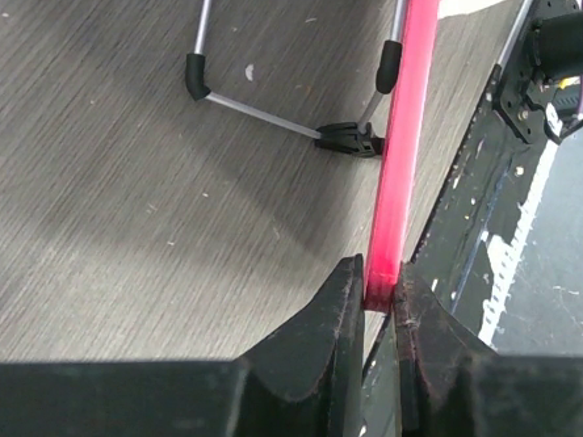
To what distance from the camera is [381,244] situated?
12.0 centimetres

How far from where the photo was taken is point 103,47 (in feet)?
1.029

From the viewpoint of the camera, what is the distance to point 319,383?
0.069 metres

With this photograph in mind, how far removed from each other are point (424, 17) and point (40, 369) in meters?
0.108

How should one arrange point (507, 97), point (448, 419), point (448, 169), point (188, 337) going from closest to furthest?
point (448, 419), point (188, 337), point (448, 169), point (507, 97)

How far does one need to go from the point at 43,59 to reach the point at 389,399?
30.7 centimetres

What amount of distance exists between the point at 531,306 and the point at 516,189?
0.121 metres

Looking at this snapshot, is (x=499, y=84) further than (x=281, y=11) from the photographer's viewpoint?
Yes

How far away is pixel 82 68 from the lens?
1.010 feet

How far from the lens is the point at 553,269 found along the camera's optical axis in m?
0.571

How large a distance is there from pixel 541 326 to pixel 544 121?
8.37 inches

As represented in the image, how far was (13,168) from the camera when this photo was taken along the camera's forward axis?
0.291 meters

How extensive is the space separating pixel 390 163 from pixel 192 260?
23.9 centimetres

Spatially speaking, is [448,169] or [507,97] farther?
[507,97]

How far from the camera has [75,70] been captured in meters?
0.306

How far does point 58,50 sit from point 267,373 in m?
0.271

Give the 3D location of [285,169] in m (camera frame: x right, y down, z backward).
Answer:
(-0.002, -0.032, -0.378)

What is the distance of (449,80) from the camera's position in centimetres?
47.6

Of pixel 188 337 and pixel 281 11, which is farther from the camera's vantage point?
pixel 281 11

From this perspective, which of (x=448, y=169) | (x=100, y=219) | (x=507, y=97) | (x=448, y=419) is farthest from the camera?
(x=507, y=97)

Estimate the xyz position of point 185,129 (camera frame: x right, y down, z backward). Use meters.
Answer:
(-0.059, -0.052, -0.339)

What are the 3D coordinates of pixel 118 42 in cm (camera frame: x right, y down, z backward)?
(-9.0, -9.4, -31.8)

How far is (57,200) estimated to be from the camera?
0.990 feet
